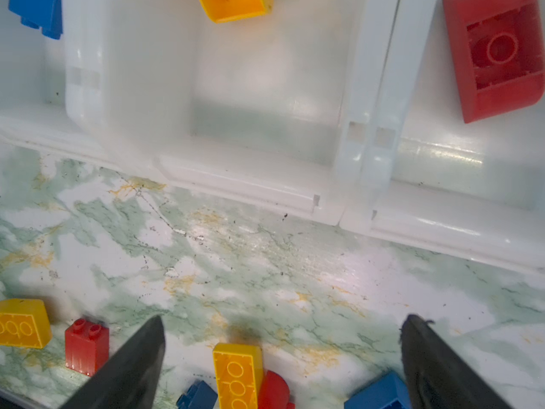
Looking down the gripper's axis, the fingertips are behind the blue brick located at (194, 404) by 7 centimetres.
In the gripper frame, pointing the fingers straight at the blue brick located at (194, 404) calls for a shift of 7 centimetres left and 18 centimetres down.
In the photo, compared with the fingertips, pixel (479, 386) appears lower.
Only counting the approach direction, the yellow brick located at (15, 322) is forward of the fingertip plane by 11 centimetres.
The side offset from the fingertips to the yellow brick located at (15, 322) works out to 23 centimetres left.
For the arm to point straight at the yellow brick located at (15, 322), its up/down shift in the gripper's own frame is 14 centimetres down.
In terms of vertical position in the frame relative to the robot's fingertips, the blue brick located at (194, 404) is further down.
